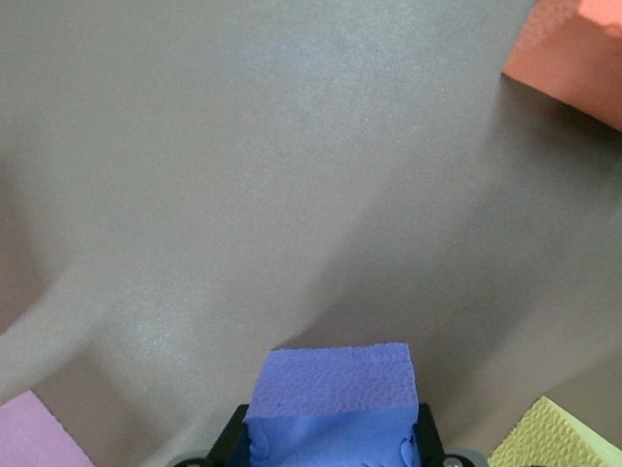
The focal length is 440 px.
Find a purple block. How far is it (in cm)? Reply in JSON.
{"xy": [333, 412], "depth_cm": 13.4}
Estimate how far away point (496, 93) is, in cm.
17.5
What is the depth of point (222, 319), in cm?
18.9
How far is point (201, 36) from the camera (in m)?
0.172
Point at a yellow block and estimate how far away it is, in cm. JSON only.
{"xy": [547, 438], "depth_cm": 17.6}
